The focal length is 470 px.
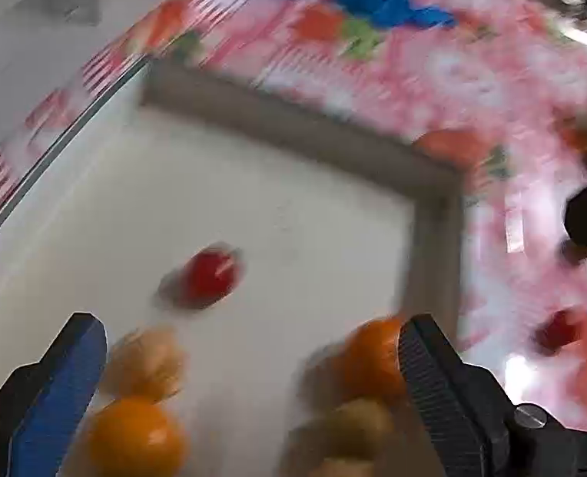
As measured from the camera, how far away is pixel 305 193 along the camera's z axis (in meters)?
0.267

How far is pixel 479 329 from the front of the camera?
0.796 feet

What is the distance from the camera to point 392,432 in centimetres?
19.7

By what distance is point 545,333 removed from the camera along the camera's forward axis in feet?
0.817

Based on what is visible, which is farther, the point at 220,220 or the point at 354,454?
the point at 220,220

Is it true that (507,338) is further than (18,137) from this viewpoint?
Yes

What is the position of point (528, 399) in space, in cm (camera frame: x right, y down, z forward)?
(12.7, 8.8, 22.3)

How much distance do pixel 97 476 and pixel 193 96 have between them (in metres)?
0.218

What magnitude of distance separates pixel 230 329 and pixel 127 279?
54mm

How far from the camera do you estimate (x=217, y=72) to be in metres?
0.266

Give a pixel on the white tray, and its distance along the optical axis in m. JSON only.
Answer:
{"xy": [436, 198], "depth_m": 0.282}

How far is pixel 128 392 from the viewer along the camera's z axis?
17.7 cm

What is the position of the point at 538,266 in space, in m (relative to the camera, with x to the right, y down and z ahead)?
(0.159, 0.021, 0.278)

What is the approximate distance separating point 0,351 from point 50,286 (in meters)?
0.040

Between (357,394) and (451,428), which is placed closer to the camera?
(451,428)

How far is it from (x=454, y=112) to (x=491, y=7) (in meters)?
0.290

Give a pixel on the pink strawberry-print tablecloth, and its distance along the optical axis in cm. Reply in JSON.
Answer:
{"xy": [515, 69], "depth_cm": 43.2}

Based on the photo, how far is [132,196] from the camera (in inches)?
9.49

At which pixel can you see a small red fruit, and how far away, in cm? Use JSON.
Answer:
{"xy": [560, 329], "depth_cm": 24.0}

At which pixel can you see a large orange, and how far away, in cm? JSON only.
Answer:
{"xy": [136, 442], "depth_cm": 14.5}

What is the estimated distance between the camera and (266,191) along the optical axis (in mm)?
262
